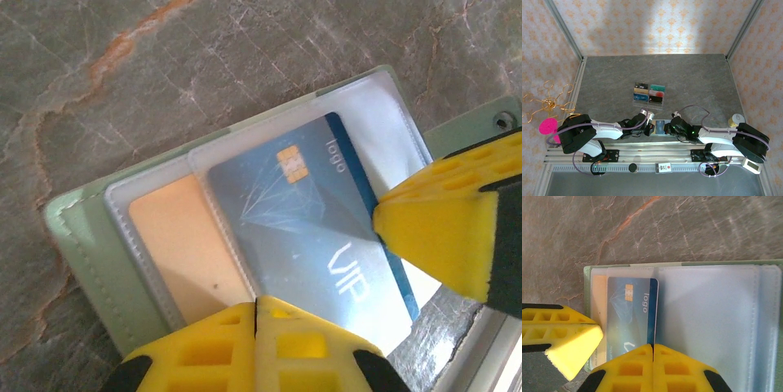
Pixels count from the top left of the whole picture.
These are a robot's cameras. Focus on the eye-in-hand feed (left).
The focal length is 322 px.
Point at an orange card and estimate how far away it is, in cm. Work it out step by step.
Pixel: (175, 245)
Edge pixels: (157, 266), (221, 236)
Span in pixels = sqrt((221 - 157)**2 + (266 - 236)**2) = 71 px
Physical span ~ 1.9 cm
Depth = focal length * physical span / span in pixels = 322 * 1.9 / 71 = 8.6 cm
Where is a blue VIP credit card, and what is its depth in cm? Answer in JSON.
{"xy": [314, 221], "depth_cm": 10.6}
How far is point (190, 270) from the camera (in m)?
0.089
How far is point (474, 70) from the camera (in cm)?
21.2
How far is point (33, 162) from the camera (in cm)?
8.5
